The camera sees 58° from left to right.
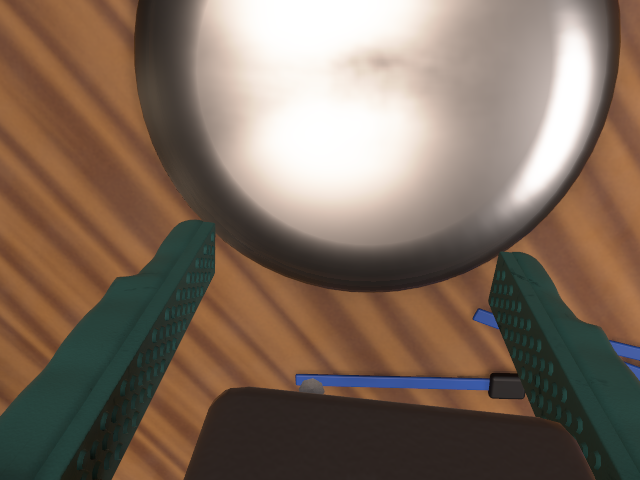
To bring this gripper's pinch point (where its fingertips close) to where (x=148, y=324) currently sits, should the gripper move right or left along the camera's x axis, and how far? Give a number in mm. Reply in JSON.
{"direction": "left", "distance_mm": 44}

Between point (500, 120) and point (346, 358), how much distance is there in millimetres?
199

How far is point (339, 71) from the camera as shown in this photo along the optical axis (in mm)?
328

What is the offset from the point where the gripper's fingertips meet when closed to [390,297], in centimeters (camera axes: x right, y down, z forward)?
(3.9, 3.3, 23.4)

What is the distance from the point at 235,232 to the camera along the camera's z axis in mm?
374

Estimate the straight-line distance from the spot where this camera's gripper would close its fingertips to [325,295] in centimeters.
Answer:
23.9

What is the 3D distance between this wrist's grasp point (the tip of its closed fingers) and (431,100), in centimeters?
19.2

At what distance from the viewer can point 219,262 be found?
1.312 feet

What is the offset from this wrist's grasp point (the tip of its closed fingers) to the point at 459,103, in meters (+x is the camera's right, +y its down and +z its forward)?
(0.070, -0.084, 0.163)

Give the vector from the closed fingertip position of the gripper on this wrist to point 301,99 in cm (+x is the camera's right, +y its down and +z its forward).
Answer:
(-2.0, -8.8, 16.7)

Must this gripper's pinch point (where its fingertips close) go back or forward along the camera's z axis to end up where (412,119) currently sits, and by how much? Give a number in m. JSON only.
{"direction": "forward", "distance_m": 0.168}

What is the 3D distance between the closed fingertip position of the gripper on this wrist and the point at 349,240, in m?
0.201

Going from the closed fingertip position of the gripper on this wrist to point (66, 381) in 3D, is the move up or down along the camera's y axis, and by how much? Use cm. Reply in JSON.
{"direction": "down", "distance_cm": 1.7}

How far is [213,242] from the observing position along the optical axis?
0.542ft

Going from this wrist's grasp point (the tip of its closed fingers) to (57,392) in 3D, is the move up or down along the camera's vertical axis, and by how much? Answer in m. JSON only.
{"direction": "down", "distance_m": 0.018}

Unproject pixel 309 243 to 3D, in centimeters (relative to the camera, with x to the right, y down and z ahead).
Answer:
(-0.7, 0.2, 37.3)

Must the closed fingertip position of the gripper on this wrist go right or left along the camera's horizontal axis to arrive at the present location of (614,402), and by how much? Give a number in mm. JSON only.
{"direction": "right", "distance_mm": 43}

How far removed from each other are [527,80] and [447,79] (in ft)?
0.145

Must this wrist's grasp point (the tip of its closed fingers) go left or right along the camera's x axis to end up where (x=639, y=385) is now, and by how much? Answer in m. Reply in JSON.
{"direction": "right", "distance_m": 0.050}
